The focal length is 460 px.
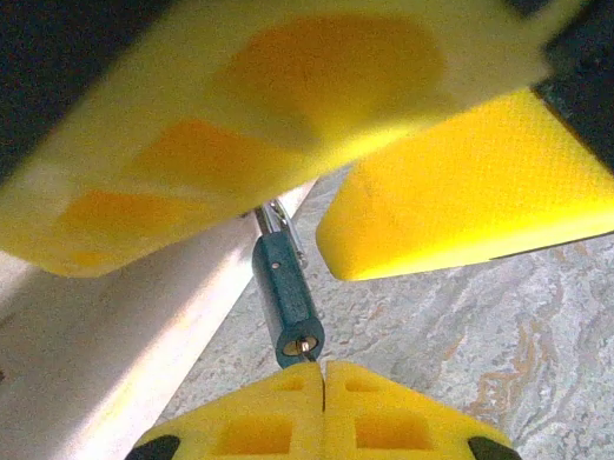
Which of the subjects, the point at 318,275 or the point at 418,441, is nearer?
the point at 418,441

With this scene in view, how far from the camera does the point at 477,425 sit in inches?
2.61

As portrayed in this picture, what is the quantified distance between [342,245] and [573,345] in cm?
10.6

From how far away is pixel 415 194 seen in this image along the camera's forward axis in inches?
3.55

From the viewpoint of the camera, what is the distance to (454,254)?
0.288ft

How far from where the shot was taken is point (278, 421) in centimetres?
7.2

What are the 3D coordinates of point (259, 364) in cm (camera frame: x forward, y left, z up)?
(15.2, 1.5, -4.4)

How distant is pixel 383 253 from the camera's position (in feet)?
0.307

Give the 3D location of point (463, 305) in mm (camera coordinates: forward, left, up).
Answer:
(166, -56, -27)

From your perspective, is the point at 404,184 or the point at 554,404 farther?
the point at 554,404

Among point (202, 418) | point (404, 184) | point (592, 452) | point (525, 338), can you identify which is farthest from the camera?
point (525, 338)

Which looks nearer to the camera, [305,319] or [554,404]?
[305,319]

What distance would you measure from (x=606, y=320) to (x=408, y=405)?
0.128 m

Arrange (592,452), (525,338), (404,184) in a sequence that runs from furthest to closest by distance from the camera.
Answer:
(525,338) > (592,452) > (404,184)

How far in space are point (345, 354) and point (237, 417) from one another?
86 mm

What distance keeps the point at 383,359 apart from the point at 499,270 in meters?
0.059

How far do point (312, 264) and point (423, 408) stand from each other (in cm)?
10.8

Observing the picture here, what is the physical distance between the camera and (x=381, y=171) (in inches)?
3.77

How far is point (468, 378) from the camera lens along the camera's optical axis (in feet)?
0.490

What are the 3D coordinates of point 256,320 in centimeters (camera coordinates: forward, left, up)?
(16.1, 1.7, -3.1)

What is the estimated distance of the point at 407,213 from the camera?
9.1 centimetres

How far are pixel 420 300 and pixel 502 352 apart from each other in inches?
1.25

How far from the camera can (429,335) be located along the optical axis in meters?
0.158
